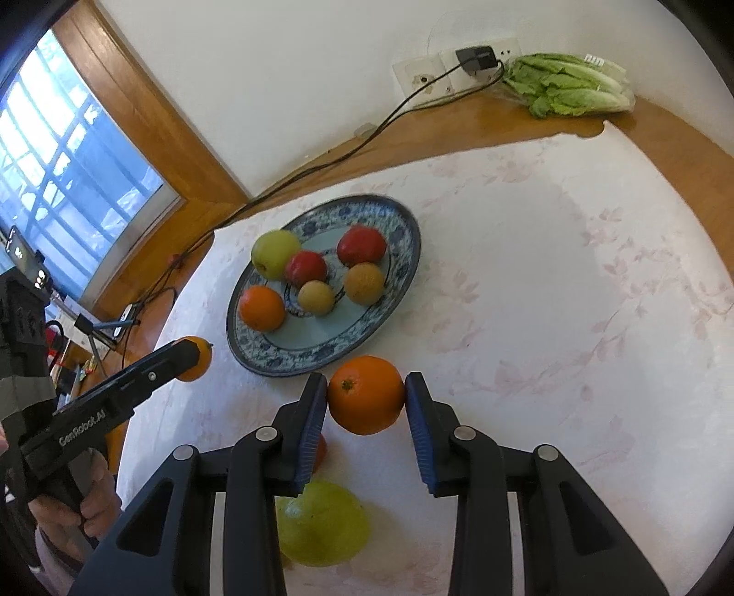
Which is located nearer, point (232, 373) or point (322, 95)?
point (232, 373)

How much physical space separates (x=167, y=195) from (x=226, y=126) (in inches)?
9.62

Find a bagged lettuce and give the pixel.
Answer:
(567, 84)

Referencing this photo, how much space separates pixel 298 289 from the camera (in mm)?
206

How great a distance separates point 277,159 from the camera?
1.394 ft

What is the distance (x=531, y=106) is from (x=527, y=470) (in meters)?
0.403

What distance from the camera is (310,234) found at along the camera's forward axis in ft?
0.865

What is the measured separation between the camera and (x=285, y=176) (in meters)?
0.449

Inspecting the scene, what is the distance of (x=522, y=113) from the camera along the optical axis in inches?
10.69

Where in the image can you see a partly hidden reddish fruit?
(319, 451)

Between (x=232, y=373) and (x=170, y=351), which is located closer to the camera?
(x=170, y=351)

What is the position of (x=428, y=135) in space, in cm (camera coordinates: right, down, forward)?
(7.9, -22.8, 31.9)

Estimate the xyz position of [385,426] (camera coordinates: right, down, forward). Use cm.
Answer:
(0.7, 5.0, 11.4)

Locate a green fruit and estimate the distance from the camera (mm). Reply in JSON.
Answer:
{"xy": [324, 521], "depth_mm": 88}

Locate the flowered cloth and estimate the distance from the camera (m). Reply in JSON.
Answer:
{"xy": [551, 298], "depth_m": 0.137}

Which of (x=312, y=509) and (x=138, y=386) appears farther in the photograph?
(x=138, y=386)

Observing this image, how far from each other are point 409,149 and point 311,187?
147 mm

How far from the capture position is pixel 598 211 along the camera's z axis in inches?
5.73

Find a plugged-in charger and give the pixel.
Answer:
[474, 57]

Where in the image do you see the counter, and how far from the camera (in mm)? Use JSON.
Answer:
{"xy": [505, 130], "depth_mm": 261}

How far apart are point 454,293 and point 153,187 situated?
0.822m

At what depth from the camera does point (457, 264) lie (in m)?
0.180

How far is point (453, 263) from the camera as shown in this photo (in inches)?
7.16
